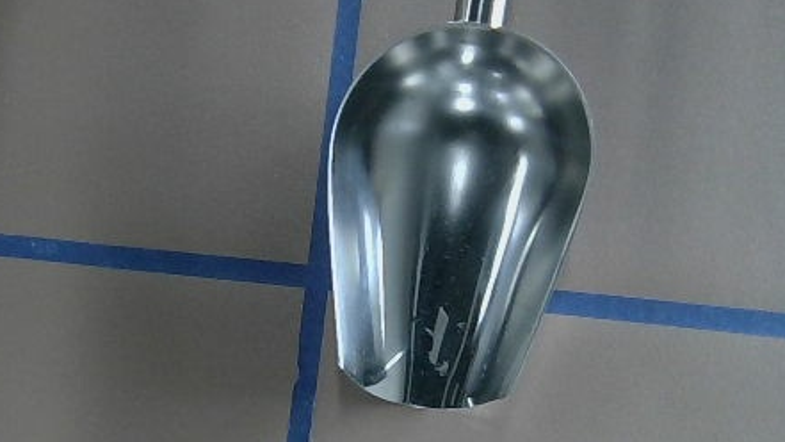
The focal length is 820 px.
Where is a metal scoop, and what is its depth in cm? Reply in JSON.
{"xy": [454, 245], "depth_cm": 31.8}
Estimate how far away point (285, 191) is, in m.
0.354
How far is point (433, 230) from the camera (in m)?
0.318
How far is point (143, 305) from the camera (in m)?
0.358
